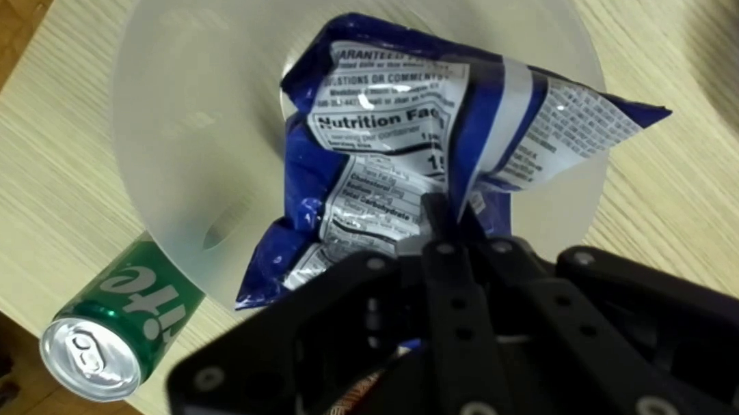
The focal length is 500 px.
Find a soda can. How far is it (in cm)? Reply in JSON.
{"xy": [111, 333], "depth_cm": 23.9}
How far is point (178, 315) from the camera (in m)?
0.276
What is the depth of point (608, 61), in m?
0.252
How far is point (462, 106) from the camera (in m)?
0.144
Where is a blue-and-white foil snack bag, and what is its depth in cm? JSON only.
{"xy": [457, 140], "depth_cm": 14.7}
